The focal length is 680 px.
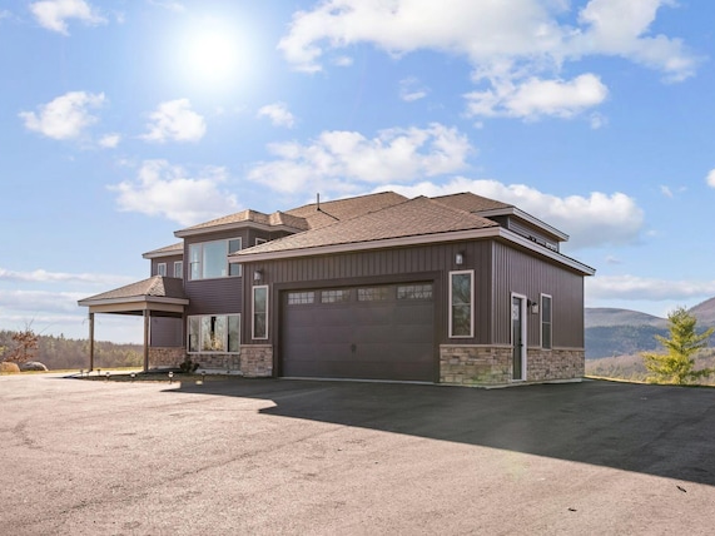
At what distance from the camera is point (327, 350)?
63.5ft

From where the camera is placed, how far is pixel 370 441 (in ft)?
28.6

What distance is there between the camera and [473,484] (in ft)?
21.5

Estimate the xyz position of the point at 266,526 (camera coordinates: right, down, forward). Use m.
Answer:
(-0.71, 2.01, 5.28)

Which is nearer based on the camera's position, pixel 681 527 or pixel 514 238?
pixel 681 527

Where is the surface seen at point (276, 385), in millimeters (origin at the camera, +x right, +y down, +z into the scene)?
(-2063, 2969, 17202)

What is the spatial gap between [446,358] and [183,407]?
23.9ft

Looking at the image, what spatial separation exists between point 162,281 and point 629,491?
24155 mm

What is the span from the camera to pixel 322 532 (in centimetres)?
515

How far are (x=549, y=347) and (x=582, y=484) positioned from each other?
15.6 metres

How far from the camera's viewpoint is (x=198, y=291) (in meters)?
27.5

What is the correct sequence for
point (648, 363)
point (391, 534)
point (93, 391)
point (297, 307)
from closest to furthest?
point (391, 534)
point (93, 391)
point (297, 307)
point (648, 363)

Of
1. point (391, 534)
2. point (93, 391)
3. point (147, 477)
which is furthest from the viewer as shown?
point (93, 391)

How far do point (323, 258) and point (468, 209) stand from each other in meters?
6.18

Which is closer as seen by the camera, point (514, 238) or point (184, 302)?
point (514, 238)

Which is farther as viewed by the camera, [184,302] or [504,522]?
[184,302]

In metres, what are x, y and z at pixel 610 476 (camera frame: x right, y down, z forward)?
(2.55, 2.10, 6.87)

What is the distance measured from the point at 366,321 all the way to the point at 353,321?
1.45 feet

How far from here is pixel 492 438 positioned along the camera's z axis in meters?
8.90

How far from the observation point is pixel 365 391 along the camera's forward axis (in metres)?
14.7

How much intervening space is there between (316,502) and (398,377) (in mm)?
12011

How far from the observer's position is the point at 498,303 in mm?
17233

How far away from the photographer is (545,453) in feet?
26.1
